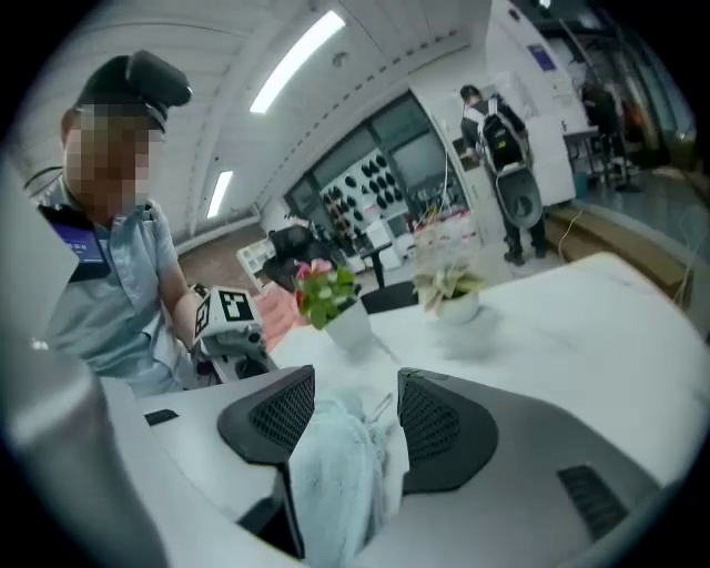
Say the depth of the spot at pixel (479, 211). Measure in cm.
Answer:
174.2 cm.
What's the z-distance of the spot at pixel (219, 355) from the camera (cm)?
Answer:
17.1 cm.
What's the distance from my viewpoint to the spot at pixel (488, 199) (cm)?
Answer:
160.6 cm.
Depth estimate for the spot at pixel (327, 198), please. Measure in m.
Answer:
3.381 m.
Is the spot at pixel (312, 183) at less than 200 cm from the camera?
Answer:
No.
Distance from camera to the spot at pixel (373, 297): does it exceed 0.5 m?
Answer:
Yes.
